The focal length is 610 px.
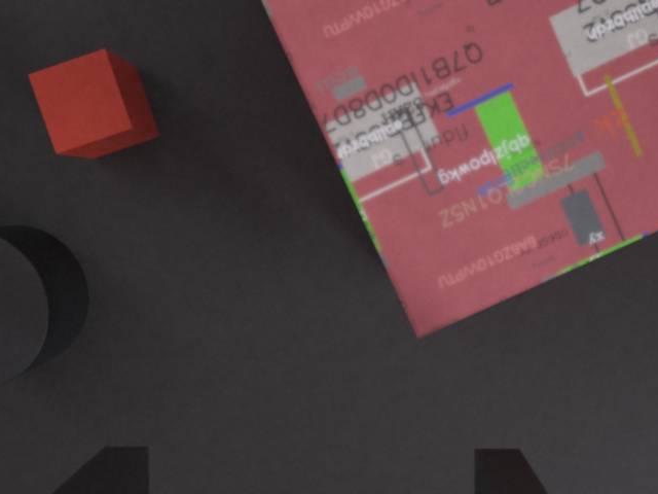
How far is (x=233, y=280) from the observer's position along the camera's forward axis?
198 millimetres

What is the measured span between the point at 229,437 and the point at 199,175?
3.40 inches

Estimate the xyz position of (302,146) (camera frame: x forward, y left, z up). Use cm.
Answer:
(19.3, 0.8, 3.2)

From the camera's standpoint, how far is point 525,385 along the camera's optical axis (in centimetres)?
19.6

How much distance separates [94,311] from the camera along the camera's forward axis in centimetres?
20.2

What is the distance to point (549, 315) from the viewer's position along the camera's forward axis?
0.193 meters

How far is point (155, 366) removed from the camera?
202 millimetres

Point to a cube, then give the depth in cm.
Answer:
[94, 105], 17.3 cm

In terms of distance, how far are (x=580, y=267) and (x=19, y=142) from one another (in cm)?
18.3

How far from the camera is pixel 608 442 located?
196 millimetres

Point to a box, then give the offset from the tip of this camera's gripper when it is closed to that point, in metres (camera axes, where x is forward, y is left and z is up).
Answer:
[535, 128], offset (-0.030, -0.042, 0.074)

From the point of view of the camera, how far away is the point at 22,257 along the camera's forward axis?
0.175m

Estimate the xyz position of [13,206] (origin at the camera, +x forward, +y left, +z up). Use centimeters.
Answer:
(20.0, 10.1, 1.3)

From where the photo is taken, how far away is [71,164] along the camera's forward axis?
0.198 m

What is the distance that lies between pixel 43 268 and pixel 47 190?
3.2 centimetres

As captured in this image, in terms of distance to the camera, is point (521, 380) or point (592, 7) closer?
point (592, 7)
